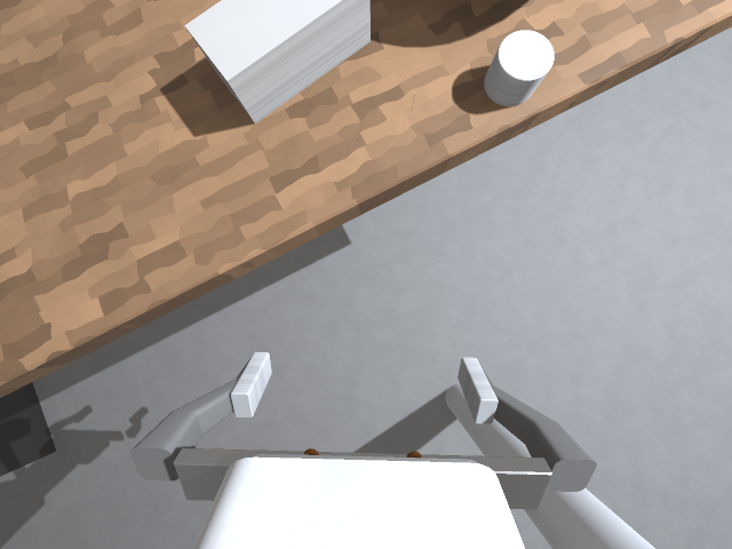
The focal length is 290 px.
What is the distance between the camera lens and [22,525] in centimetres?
94.5

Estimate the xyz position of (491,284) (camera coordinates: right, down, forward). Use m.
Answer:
(0.418, 0.032, 0.980)

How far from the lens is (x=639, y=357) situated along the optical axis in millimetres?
938

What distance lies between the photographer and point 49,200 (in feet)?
0.725

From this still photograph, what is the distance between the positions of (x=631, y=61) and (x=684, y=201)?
1.170m

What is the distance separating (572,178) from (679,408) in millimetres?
801

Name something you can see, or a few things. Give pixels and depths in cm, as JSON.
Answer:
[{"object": "block", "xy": [278, 45], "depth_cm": 18.2}, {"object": "cylinder", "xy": [518, 68], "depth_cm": 19.2}]

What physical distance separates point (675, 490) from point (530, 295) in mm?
711

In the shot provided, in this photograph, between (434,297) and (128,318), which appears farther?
(434,297)

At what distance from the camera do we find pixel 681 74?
40.95 inches

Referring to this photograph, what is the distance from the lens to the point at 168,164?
22.1 centimetres

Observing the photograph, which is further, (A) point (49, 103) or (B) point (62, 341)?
(A) point (49, 103)

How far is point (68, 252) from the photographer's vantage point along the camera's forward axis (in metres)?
0.216

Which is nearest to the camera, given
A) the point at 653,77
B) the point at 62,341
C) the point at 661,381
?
the point at 62,341

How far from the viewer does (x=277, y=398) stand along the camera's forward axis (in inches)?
37.89

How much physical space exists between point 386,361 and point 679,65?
147.3cm

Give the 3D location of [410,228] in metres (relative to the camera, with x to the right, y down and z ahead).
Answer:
(0.152, -0.159, 1.011)

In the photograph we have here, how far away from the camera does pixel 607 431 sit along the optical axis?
0.917 metres
